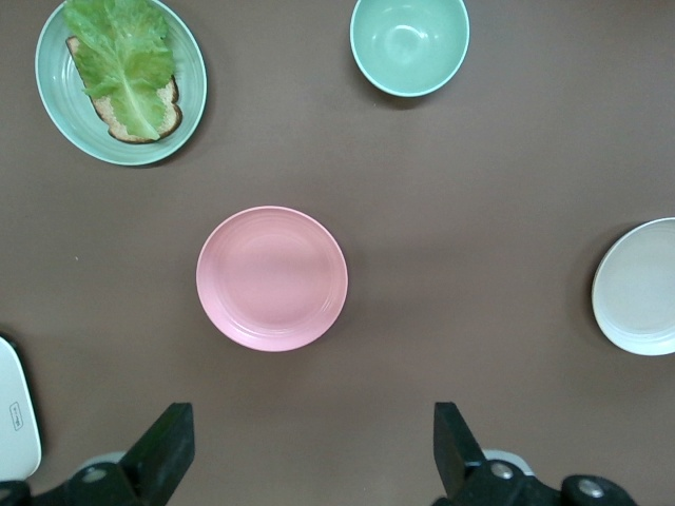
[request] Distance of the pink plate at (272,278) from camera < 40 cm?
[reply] no
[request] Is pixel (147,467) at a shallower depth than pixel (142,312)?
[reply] yes
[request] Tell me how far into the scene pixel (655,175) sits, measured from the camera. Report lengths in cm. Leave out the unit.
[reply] 54.5
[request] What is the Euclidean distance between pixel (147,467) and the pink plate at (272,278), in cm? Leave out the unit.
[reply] 44.9
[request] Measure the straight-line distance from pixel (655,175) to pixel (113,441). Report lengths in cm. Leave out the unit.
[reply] 86.0
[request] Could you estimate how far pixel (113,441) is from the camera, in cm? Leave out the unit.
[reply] 60.9
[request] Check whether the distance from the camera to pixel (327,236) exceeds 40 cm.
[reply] yes
